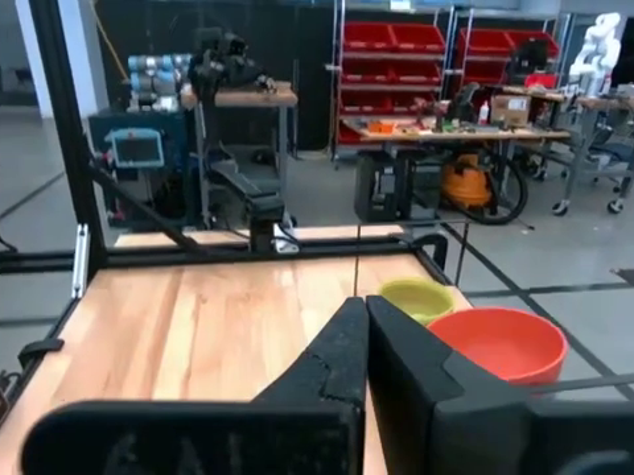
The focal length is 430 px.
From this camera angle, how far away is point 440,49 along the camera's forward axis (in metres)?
4.489

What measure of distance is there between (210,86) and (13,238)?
2.685 m

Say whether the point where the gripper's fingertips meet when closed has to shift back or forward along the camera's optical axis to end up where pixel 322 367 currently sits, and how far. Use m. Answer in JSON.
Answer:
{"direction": "back", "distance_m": 0.042}

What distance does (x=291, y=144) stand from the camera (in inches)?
192.42

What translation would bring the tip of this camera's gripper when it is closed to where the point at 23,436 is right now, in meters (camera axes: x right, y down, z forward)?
(-0.385, 0.233, 0.429)

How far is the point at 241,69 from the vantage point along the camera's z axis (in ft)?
3.255

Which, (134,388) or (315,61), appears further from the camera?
(315,61)

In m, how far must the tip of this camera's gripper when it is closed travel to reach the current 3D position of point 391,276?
0.844

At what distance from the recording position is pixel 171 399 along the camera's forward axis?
0.602 metres

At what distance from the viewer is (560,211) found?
3621 mm

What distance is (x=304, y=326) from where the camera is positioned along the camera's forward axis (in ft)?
2.508

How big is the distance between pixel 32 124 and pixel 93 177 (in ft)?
19.312

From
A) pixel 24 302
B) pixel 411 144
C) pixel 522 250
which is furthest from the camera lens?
pixel 411 144

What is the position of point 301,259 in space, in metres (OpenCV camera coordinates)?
(-0.035, 0.051, 1.000)

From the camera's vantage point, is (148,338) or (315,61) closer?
(148,338)

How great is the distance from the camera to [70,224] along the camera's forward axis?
3199mm

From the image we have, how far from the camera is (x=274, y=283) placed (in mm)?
903

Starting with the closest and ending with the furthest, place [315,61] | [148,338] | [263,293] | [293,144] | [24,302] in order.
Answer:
[148,338] < [263,293] < [24,302] < [315,61] < [293,144]

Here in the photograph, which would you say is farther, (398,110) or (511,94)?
(398,110)

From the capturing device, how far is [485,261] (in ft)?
9.339

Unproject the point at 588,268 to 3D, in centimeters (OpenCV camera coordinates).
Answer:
(178.2, 20.3, 275.7)

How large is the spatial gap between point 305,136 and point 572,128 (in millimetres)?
2656

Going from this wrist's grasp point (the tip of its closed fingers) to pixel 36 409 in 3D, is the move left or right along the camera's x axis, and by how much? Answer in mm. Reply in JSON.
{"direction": "left", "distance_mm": 395}

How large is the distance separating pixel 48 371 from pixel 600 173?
4.252 meters

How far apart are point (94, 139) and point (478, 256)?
263.8 cm

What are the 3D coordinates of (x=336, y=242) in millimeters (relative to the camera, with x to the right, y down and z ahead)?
(48, 11, 1057)

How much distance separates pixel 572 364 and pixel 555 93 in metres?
2.585
